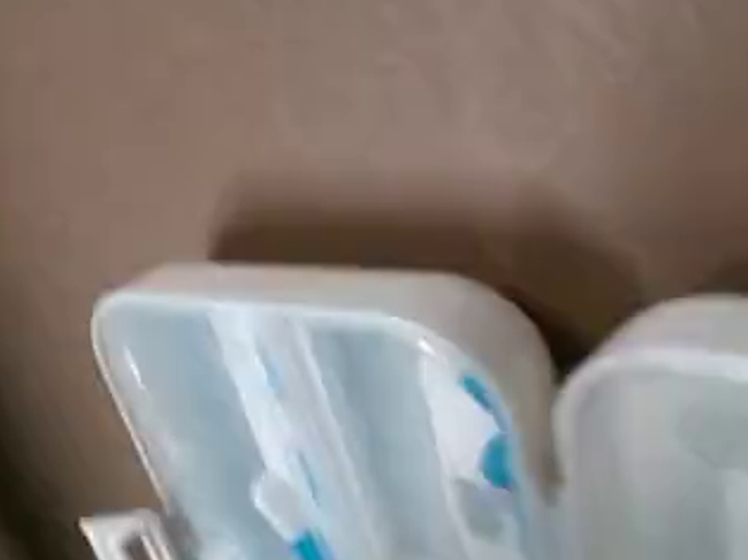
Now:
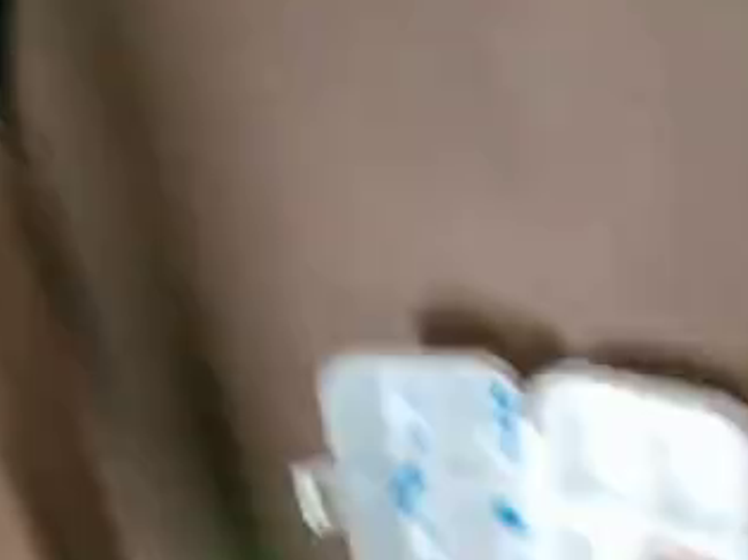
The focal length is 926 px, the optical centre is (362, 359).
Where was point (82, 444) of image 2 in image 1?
out of view
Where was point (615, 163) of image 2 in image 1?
out of view
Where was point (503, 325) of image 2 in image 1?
[457, 219]
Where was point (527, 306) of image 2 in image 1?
[519, 147]
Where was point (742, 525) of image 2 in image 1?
out of view
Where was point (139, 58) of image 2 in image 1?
out of view
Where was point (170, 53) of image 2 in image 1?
out of view
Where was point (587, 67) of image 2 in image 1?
out of view
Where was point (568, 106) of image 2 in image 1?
out of view
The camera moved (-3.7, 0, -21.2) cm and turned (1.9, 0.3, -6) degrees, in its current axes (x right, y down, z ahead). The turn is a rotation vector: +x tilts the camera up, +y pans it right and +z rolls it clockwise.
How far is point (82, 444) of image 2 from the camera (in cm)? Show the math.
Same point in image 1: out of view, so can't triangulate
Depth by eye ≈ 61.3 cm
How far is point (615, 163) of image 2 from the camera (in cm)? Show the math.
Same point in image 1: out of view, so can't triangulate
Depth by eye ≈ 27.0 cm
